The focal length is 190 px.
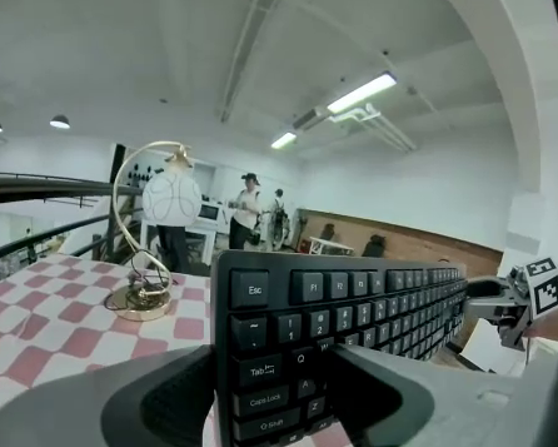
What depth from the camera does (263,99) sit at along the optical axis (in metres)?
4.172

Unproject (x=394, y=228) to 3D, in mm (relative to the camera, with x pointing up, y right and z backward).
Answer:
(-47, 2222, -3385)

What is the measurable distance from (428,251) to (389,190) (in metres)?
1.434

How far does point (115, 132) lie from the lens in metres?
4.295

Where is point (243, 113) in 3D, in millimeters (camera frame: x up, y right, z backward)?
(3081, -956, -4997)

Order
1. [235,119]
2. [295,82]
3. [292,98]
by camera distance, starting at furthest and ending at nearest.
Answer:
[235,119] > [292,98] > [295,82]

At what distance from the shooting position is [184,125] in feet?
16.786

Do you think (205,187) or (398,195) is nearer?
(398,195)

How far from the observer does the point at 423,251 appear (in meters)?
2.771

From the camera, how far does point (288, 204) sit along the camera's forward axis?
22.262ft

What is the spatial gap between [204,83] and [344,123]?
3.219 meters

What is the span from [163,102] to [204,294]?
19.023 ft

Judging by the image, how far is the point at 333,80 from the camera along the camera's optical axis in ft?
9.964

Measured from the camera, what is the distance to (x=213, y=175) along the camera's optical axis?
237.72 inches

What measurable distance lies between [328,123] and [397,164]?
1646mm

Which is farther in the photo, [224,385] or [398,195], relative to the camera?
[398,195]

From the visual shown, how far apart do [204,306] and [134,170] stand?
25.138ft

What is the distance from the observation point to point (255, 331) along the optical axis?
0.087 meters

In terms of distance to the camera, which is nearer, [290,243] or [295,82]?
[295,82]

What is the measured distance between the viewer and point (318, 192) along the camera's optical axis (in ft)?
19.056

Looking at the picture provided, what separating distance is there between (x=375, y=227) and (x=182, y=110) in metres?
6.012

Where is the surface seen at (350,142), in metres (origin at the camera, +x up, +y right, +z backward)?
(2.071, 1.790, -4.571)

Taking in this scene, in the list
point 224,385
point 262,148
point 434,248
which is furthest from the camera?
point 262,148
